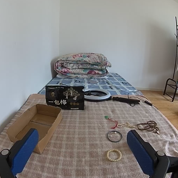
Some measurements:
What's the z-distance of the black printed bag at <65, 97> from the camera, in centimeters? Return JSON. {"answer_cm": 64}
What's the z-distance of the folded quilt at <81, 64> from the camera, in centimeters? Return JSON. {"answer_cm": 136}
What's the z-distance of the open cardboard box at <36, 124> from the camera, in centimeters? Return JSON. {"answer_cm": 50}
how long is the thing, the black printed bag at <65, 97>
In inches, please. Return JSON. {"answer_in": 10}
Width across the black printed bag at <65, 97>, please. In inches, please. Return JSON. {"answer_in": 6}
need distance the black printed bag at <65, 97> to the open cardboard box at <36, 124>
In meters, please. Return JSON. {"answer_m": 0.24}
